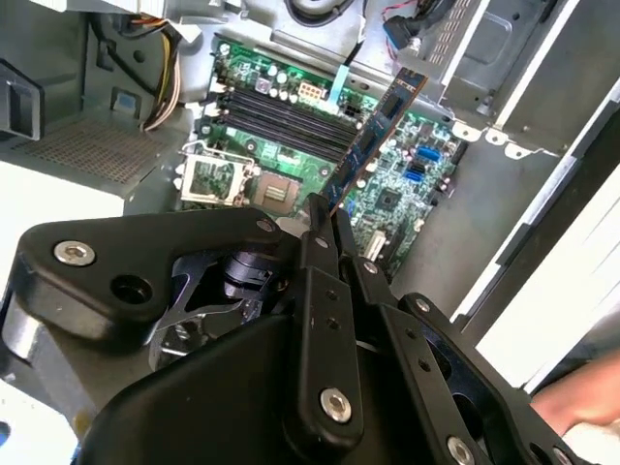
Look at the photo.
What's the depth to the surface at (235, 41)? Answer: 32.6 centimetres
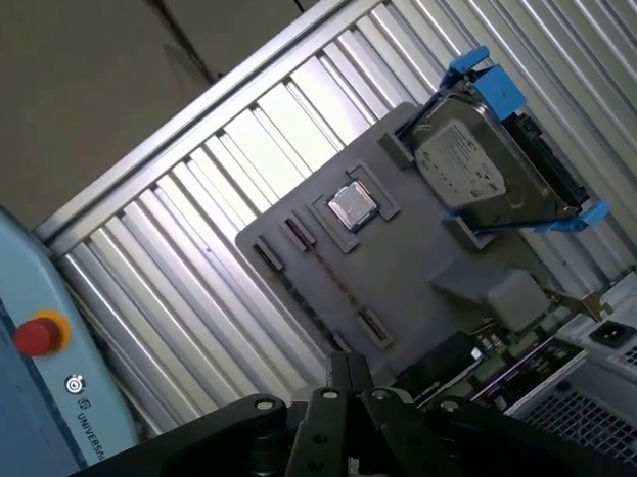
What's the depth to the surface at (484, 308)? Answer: 25.7 centimetres
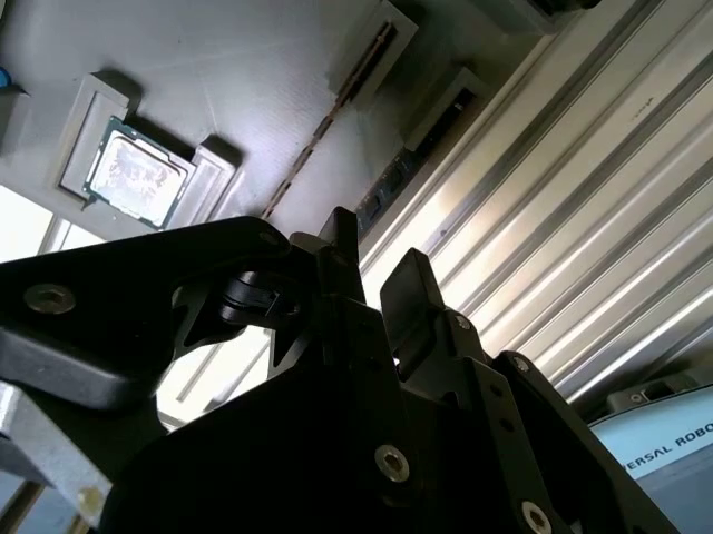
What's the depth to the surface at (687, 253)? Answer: 22.5 centimetres
